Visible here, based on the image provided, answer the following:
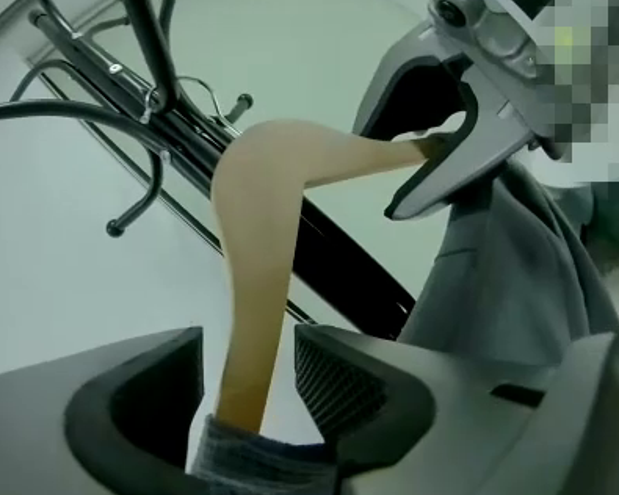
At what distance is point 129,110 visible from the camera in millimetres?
134

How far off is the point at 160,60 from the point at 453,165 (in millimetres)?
173

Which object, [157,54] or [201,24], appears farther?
[201,24]

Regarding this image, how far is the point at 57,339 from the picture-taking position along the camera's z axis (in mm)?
410

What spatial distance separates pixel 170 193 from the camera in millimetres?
586

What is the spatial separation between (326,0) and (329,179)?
1.32m

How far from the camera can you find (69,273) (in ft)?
1.41

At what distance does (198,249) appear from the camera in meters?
0.57

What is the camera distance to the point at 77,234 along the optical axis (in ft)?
1.44

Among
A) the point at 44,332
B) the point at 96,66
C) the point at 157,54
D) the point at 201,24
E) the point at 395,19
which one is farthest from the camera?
the point at 395,19

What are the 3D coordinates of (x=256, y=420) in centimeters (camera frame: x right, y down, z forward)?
(-2.2, 8.7, 10.4)

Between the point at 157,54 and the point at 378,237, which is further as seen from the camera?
the point at 378,237

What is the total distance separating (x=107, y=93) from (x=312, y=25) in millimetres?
1046

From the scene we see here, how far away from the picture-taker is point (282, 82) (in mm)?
708

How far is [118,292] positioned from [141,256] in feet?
0.38

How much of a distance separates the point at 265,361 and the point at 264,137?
4.57 inches

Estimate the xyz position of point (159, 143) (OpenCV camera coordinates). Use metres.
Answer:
(-0.111, -0.078, 0.141)

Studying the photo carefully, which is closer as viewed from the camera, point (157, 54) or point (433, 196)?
point (157, 54)

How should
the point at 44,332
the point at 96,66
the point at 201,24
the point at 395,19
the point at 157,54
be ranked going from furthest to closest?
the point at 395,19 > the point at 201,24 > the point at 44,332 > the point at 96,66 > the point at 157,54

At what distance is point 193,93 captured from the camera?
2.035ft

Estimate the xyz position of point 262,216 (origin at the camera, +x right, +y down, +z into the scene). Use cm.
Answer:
(-2.4, -1.6, 11.9)

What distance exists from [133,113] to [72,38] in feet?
0.48

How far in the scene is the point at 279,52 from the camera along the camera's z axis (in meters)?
0.71
